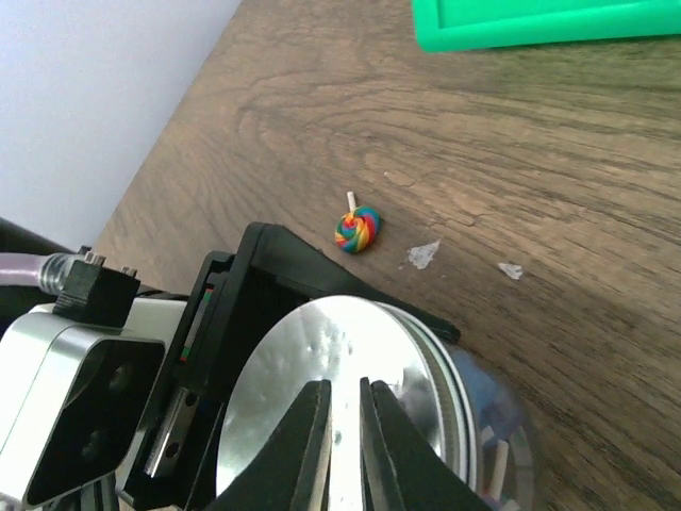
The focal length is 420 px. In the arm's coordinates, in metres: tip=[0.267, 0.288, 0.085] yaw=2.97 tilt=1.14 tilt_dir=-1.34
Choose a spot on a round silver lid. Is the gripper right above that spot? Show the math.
Round silver lid: pixel (342, 340)
Where the gripper would land: (369, 411)
Offset right in the picture ≈ -0.009 m
Offset up in the picture ≈ 0.020 m
Picture right, in the arm's axes = (cos(yaw), sin(yaw)) = (cos(2.97), sin(2.97)) = (-0.985, 0.171)
Picture up, in the arm's axes = (-sin(yaw), cos(yaw)) = (-0.171, -0.985)
Move = offset right * picture right + offset up * picture up = -0.009 * (-0.985, 0.171) + 0.020 * (-0.171, -0.985) = (0.005, -0.021) m
Goal = tip + move = (0.267, 0.288) + (0.005, -0.021) = (0.272, 0.267) m
Distance to move = sqrt(0.005^2 + (-0.021)^2) = 0.022 m
Lined up (within 0.02 m)? 0.022 >= 0.02, so no
